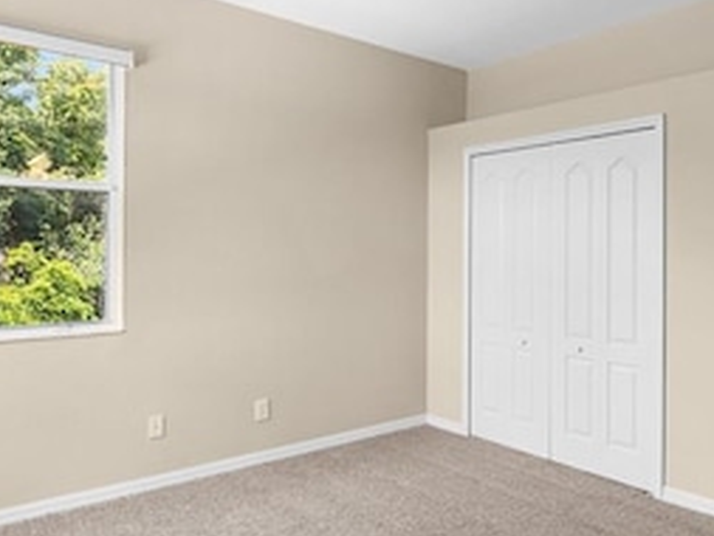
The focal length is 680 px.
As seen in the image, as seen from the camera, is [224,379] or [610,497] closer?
[610,497]

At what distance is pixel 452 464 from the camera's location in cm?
407

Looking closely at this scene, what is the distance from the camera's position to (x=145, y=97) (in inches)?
151

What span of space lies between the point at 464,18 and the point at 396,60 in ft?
2.69

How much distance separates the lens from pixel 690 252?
323cm

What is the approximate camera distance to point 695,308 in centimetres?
320

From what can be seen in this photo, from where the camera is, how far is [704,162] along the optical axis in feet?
10.4

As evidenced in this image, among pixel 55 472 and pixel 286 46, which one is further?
pixel 286 46

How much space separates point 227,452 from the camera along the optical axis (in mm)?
4108

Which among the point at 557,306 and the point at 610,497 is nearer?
the point at 610,497

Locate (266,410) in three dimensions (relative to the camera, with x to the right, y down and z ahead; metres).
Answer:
(-0.49, 0.85, 4.25)

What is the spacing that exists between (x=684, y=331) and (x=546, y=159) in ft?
4.59

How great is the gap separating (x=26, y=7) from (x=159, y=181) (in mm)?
988

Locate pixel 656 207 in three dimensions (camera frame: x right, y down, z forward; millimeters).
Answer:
(1595, -322, 3393)

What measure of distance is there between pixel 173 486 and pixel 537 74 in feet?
11.4

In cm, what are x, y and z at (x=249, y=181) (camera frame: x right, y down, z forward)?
(-58, -51, 418)

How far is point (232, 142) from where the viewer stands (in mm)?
4124

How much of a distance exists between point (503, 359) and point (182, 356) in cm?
196

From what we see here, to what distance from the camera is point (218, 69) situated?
407 centimetres

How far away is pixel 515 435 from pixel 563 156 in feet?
5.92

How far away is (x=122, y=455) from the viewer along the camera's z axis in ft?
12.4
